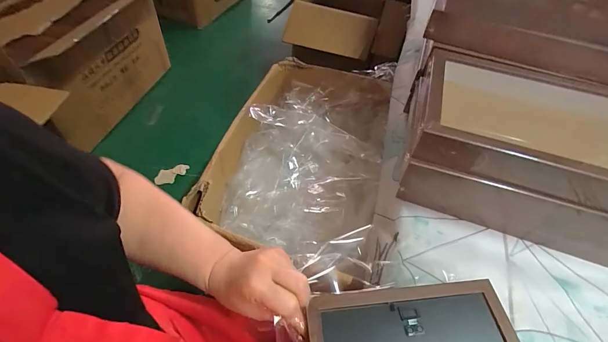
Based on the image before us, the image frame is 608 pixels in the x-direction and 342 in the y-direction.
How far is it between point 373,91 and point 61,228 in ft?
2.358

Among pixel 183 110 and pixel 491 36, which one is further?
pixel 183 110

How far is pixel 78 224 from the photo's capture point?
0.744ft

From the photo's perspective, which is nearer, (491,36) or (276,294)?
(276,294)

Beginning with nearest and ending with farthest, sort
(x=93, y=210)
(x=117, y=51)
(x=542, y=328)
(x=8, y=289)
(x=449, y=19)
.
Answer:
(x=8, y=289), (x=93, y=210), (x=542, y=328), (x=449, y=19), (x=117, y=51)

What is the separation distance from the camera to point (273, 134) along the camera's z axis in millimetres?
726

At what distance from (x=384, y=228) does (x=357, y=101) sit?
1.301ft

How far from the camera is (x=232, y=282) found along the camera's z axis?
317 mm

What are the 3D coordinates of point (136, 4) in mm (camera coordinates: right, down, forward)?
(-709, -701, 1357)

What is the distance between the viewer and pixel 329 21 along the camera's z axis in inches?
53.27

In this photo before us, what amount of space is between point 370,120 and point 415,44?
20.8 cm

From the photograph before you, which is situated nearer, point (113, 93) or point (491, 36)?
point (491, 36)

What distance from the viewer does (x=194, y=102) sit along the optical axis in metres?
1.571

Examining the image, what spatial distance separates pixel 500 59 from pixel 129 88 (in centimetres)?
156.2

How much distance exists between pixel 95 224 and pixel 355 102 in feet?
2.090

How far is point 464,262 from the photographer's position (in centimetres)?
39.9

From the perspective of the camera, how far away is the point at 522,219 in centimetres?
44.2

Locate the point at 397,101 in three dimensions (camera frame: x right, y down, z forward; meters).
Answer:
(0.196, -0.145, 0.673)

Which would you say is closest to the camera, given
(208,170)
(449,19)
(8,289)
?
(8,289)

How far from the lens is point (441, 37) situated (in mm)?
494

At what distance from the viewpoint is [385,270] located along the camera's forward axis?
400 millimetres

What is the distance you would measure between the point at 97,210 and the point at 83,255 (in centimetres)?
3.7

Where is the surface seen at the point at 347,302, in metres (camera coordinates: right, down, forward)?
(0.043, 0.132, 0.323)
